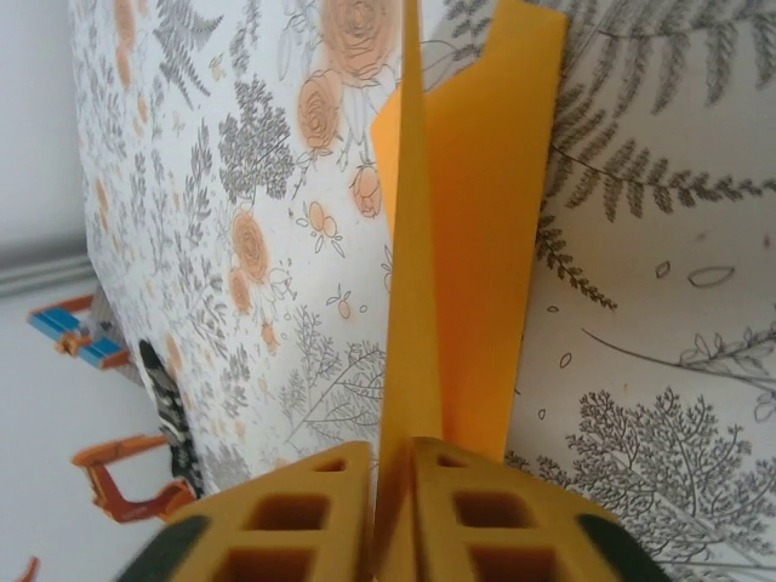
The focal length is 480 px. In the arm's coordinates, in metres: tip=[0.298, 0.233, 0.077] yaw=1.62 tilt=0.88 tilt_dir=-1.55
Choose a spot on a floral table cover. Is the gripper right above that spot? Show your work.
Floral table cover: at (240, 245)
Going straight down, the gripper lands at: (570, 350)
Offset right in the picture: about -0.203 m
Offset up in the picture: about -0.023 m, after correcting for the viewing angle (in raw pixels, the point is above the landing spot)
Picture right, in the arm's axes = (cos(yaw), sin(yaw)) = (cos(1.62), sin(1.62)) = (-0.049, 0.999)
Picture up, in the arm's axes = (-sin(yaw), cos(yaw)) = (-0.999, -0.049)
Move = offset right * picture right + offset up * picture up = -0.203 * (-0.049, 0.999) + (-0.023) * (-0.999, -0.049) = (0.033, -0.202) m
Goal = tip + move = (0.298, 0.233) + (0.033, -0.202) = (0.331, 0.031) m
Length of the move = sqrt(0.033^2 + (-0.202)^2) = 0.205 m
Lined up (within 0.02 m)? 0.205 >= 0.02, so no
